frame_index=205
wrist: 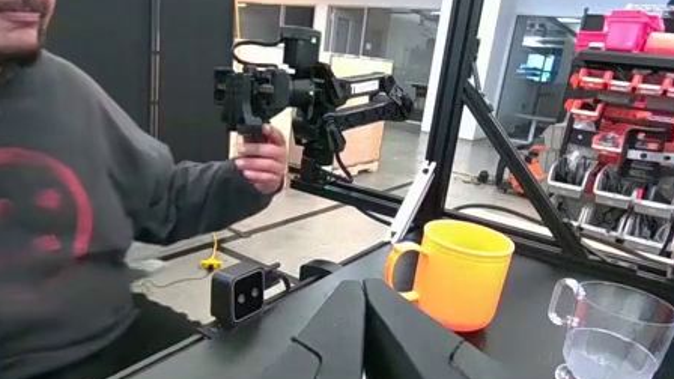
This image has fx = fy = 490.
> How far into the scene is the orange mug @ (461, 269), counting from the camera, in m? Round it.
0.4
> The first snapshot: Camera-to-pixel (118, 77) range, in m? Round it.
2.2
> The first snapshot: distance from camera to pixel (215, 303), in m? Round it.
0.4
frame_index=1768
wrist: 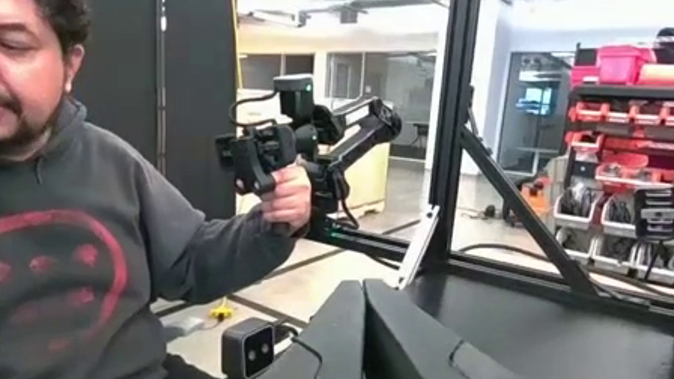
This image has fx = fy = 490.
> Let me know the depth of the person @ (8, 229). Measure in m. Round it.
0.5
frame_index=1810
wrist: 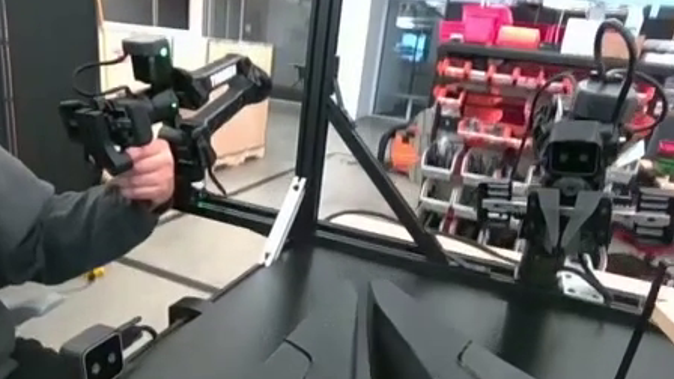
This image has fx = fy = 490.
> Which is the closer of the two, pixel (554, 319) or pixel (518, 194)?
pixel (518, 194)
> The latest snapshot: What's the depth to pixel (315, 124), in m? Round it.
0.8
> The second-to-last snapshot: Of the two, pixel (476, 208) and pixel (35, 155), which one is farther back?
pixel (476, 208)
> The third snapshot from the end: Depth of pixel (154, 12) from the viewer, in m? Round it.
2.3
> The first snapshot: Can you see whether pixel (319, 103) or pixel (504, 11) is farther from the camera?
pixel (504, 11)
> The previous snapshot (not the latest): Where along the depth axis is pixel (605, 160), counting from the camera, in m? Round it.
2.4
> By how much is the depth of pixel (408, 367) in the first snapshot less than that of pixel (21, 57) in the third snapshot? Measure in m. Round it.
2.1
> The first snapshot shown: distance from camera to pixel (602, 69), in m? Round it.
2.4
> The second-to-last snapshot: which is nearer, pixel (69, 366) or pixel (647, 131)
pixel (69, 366)
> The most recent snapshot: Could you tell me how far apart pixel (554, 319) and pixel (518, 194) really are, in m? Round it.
0.2
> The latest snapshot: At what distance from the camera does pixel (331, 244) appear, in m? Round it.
0.8
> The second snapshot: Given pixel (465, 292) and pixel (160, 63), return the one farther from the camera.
pixel (160, 63)
